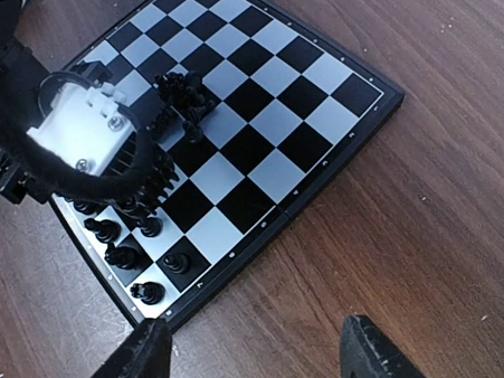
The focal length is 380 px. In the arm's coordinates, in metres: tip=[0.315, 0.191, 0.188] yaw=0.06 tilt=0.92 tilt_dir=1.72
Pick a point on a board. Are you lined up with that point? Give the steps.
Board: at (300, 106)
Where the gripper would land if it went straight down: (287, 328)
Offset right in the image: about 0.020 m
Offset up in the image: about 0.169 m
Image right, in the arm's axes = (cos(yaw), sin(yaw)) = (cos(0.06), sin(0.06)) = (0.998, 0.060)
Image up, in the arm's axes = (-sin(yaw), cos(yaw)) = (-0.060, 0.998)
Move = offset right * image right + offset up * image up = 0.020 * (0.998, 0.060) + 0.169 * (-0.060, 0.998) = (0.010, 0.170) m
New position = tip + move = (0.315, 0.191) + (0.010, 0.170) = (0.325, 0.361) m
Length of the move = sqrt(0.010^2 + 0.170^2) = 0.170 m
Lined up (within 0.02 m)? 0.170 >= 0.02, so no
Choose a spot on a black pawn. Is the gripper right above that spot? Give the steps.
Black pawn: at (150, 293)
Where the gripper would land if it went straight down: (287, 328)
Offset right in the image: about -0.096 m
Offset up in the image: about 0.025 m
Image right, in the arm's axes = (cos(yaw), sin(yaw)) = (cos(0.06), sin(0.06)) = (0.998, 0.060)
Image up, in the arm's axes = (-sin(yaw), cos(yaw)) = (-0.060, 0.998)
Move = offset right * image right + offset up * image up = -0.096 * (0.998, 0.060) + 0.025 * (-0.060, 0.998) = (-0.097, 0.019) m
New position = tip + move = (0.315, 0.191) + (-0.097, 0.019) = (0.218, 0.210) m
Length of the move = sqrt((-0.097)^2 + 0.019^2) = 0.099 m
Lined up (within 0.02 m)? 0.099 >= 0.02, so no
